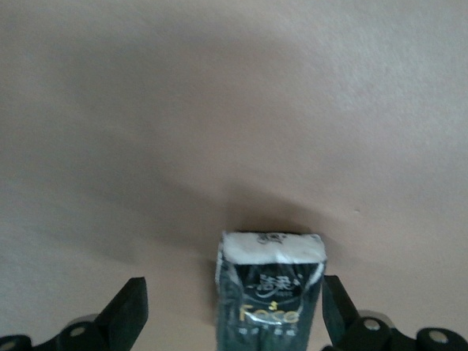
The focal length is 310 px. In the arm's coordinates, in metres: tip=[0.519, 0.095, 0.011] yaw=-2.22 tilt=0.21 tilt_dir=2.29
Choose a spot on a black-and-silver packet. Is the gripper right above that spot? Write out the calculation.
Black-and-silver packet: at (270, 296)
Where the gripper would land: (234, 282)
Offset right in the picture ~ 0.019 m
Offset up in the picture ~ 0.005 m, ignoring height (the point only appears below the landing spot because of the viewpoint)
Picture right, in the arm's axes = (cos(yaw), sin(yaw)) = (cos(-2.22), sin(-2.22)) = (-0.605, -0.797)
Picture up, in the arm's axes = (-sin(yaw), cos(yaw)) = (0.797, -0.605)
Move = offset right * picture right + offset up * picture up = 0.019 * (-0.605, -0.797) + 0.005 * (0.797, -0.605) = (-0.008, -0.018) m
New position = tip + move = (0.519, 0.095) + (-0.008, -0.018) = (0.511, 0.077) m
Length of the move = sqrt((-0.008)**2 + (-0.018)**2) = 0.01970 m
Lined up (within 0.02 m)? 0.01970 < 0.02, so yes
